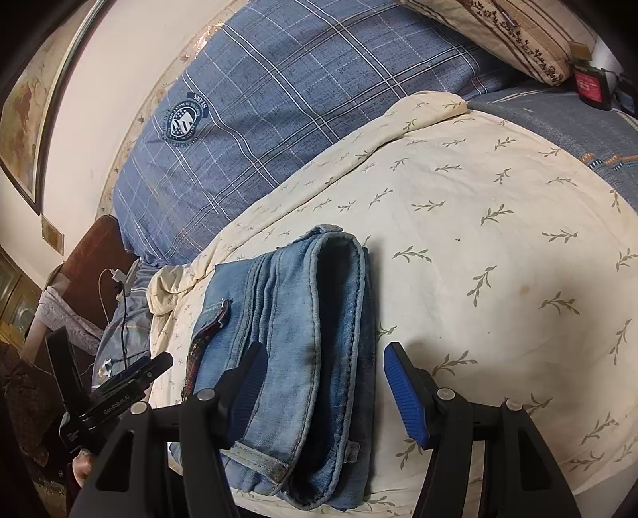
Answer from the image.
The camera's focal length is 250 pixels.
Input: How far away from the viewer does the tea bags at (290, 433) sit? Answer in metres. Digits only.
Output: no tea bags in view
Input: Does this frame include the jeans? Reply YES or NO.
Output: YES
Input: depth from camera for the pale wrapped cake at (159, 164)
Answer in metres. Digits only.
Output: no pale wrapped cake in view
